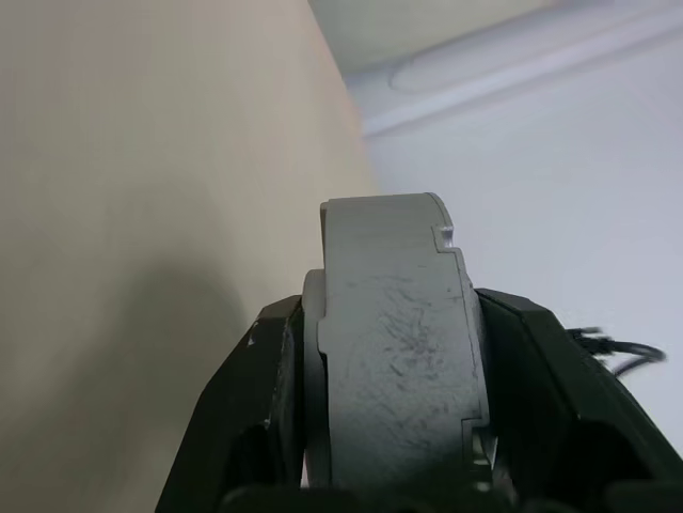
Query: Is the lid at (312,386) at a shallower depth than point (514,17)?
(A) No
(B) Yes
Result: (B)
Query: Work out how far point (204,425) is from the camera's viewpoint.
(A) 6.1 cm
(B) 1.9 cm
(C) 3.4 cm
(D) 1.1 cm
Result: (A)
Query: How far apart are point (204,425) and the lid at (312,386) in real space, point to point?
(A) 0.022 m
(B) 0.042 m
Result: (A)
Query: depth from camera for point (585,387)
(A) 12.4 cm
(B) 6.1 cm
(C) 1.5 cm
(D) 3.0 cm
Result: (B)
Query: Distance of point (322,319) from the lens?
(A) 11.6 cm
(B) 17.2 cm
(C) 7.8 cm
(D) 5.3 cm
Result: (C)
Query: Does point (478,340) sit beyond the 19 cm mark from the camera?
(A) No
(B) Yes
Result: (A)
